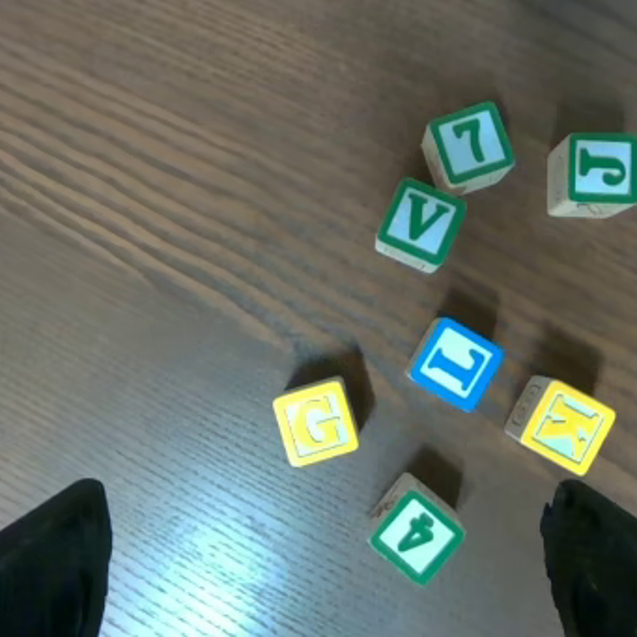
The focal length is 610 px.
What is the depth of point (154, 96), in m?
0.30
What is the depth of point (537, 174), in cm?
28.6
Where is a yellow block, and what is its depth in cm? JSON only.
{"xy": [314, 419], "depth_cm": 25.5}
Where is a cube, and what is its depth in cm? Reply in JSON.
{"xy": [464, 142], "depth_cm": 25.8}
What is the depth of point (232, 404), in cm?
28.8
